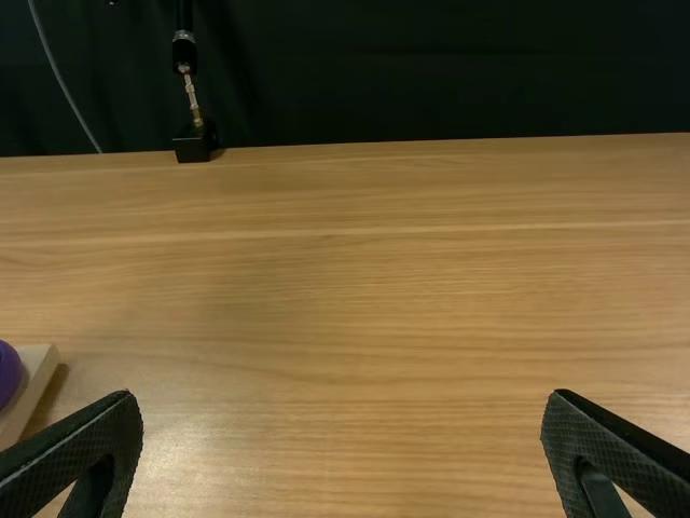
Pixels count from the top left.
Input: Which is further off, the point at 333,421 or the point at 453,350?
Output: the point at 453,350
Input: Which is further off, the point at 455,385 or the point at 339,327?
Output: the point at 339,327
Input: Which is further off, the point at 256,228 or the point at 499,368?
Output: the point at 256,228
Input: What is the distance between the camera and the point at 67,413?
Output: 26.7 centimeters
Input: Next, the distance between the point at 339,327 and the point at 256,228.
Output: 16.8 centimeters
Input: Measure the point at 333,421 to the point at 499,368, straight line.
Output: 11.5 centimeters
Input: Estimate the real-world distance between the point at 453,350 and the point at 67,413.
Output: 25.9 centimeters
